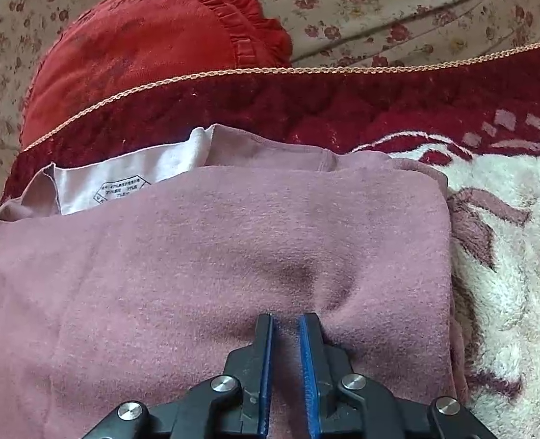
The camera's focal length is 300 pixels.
**Question:** Is point (152, 104) further back in the scene than point (140, 258)?
**Answer:** yes

**Question:** Which of these is closer to the viewer: point (266, 193) or point (467, 111)?
**Answer:** point (266, 193)

**Question:** What's the distance to point (293, 57) from the camera position? Report lengths in cm.
**Answer:** 32.5 centimeters

